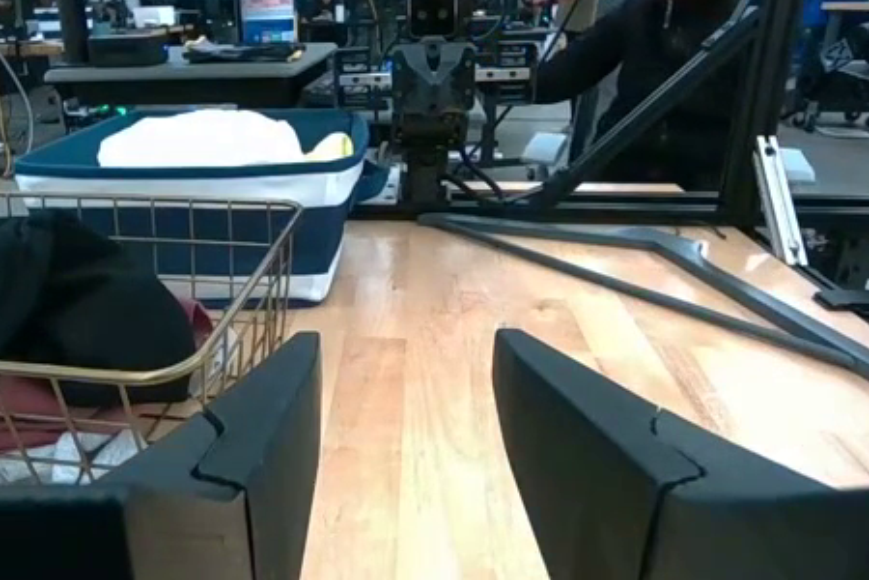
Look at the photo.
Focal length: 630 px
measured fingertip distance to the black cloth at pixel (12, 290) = 26.3 centimetres.
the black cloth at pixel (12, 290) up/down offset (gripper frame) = Down 7.2 centimetres.
